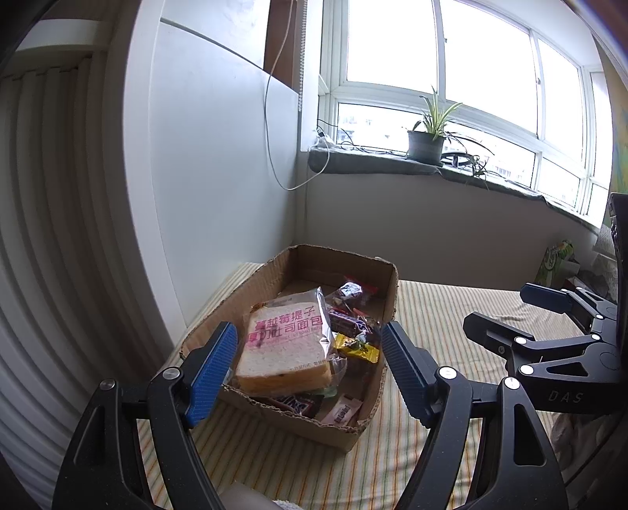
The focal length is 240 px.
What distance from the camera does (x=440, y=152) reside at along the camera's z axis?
25.47 inches

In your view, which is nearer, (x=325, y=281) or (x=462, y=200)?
(x=325, y=281)

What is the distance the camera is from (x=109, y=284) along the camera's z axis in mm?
206

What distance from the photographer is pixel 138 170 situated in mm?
157

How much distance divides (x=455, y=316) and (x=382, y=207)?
1.557 ft

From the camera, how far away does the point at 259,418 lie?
0.512 ft

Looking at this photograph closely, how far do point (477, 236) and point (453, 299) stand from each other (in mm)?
476

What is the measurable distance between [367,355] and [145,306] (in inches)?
8.88

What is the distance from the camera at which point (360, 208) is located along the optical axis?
28.24 inches

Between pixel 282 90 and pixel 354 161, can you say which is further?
pixel 354 161

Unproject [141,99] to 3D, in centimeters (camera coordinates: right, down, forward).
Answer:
(-13.9, -13.3, 13.0)

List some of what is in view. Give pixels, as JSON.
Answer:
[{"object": "window", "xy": [450, 59]}]

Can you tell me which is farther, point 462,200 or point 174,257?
point 462,200

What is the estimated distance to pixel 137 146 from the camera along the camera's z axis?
14.6cm

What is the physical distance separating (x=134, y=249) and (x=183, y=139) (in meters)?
0.13

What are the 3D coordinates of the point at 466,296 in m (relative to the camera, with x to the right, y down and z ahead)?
(0.261, 0.059, 0.337)

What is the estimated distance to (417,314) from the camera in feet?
1.00

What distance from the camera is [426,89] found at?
1.00 meters
